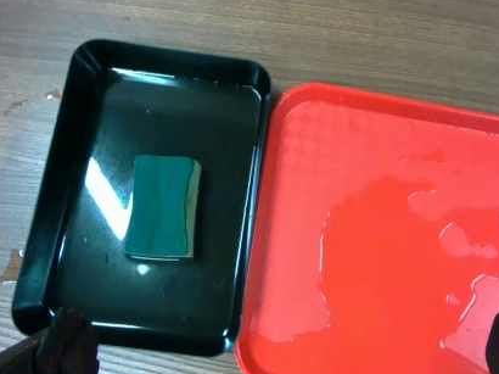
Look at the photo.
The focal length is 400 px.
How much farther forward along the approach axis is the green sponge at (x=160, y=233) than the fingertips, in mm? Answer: Approximately 228 millimetres.
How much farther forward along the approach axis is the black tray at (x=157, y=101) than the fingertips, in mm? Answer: Approximately 328 millimetres.
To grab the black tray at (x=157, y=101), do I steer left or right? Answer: Left.
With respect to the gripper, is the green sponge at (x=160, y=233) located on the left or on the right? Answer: Left.
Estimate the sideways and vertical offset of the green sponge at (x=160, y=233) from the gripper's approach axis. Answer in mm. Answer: 116 millimetres to the left and 111 millimetres down.
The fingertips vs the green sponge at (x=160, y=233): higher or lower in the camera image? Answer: Lower.
